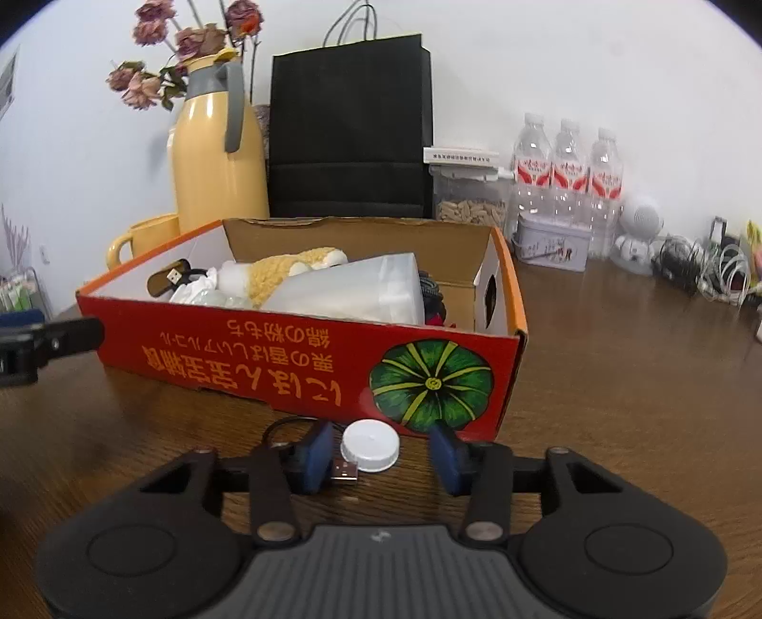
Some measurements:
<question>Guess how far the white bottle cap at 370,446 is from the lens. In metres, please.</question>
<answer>About 0.163 metres</answer>
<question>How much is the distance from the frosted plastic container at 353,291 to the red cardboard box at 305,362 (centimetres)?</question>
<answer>About 4.3 centimetres</answer>
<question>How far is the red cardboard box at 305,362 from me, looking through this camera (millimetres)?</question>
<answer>About 175 millimetres</answer>
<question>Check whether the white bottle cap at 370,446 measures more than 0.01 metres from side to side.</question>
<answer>Yes</answer>
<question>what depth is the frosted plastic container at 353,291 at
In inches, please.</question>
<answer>About 7.0 inches</answer>
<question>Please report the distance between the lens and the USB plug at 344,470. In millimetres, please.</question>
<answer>About 160 millimetres</answer>
